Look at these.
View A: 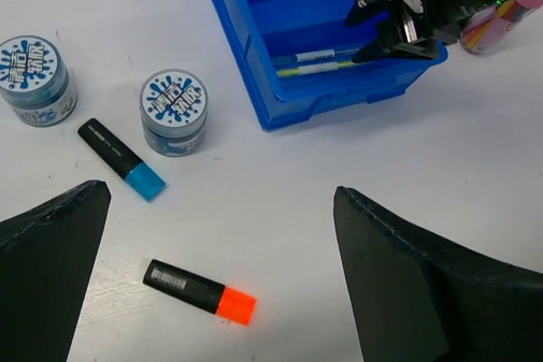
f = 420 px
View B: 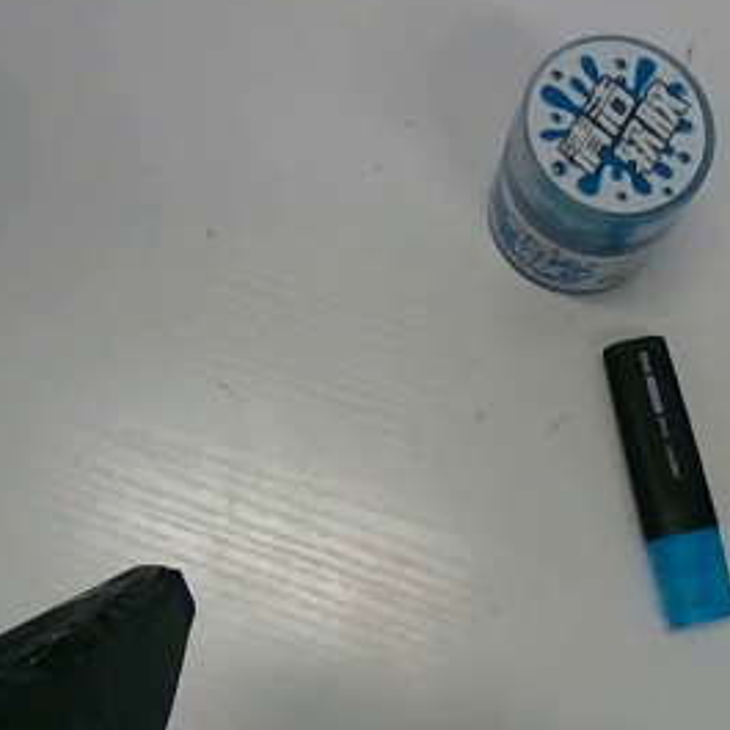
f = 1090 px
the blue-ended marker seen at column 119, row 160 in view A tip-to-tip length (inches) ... 4.1
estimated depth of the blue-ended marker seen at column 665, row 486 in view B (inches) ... 15.0
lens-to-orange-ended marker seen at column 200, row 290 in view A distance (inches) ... 15.0
